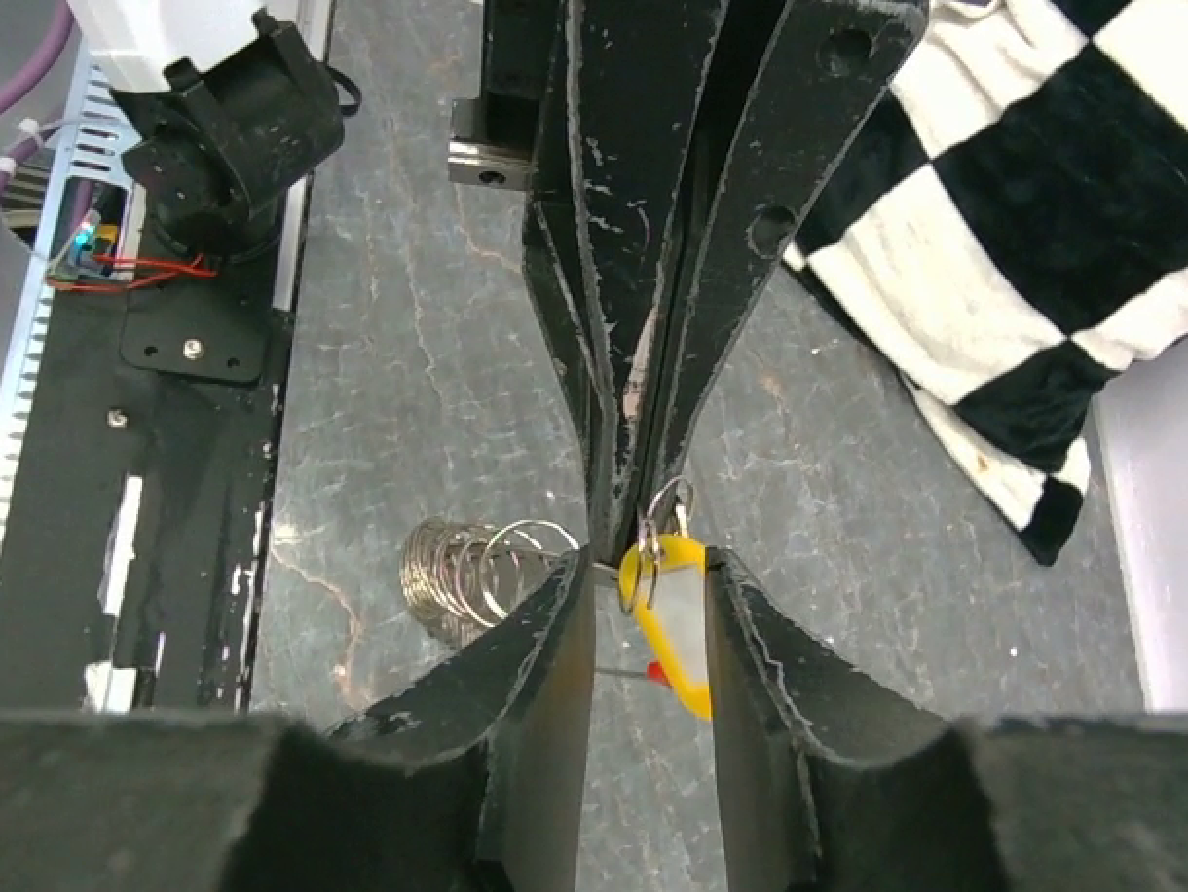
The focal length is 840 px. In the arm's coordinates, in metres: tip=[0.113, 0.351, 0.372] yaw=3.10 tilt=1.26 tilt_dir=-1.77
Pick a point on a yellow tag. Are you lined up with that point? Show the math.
Yellow tag: at (665, 604)
Where the gripper would land, going straight down: (368, 697)
Offset right in the picture ≈ 0.017 m
Offset up in the picture ≈ -0.001 m
Picture right, in the arm's axes = (cos(yaw), sin(yaw)) = (cos(3.10), sin(3.10)) = (-0.999, 0.042)
Picture up, in the arm's axes = (-sin(yaw), cos(yaw)) = (-0.042, -0.999)
Move = offset right · picture right + offset up · picture up = 0.017 · (-0.999, 0.042) + (-0.001) · (-0.042, -0.999) = (-0.017, 0.002) m
Target = tip + move = (0.113, 0.351) + (-0.017, 0.002) = (0.096, 0.353) m
Distance to move = √((-0.017)² + 0.002²) = 0.017 m
Lined up (within 0.02 m)? 0.017 < 0.02, so yes
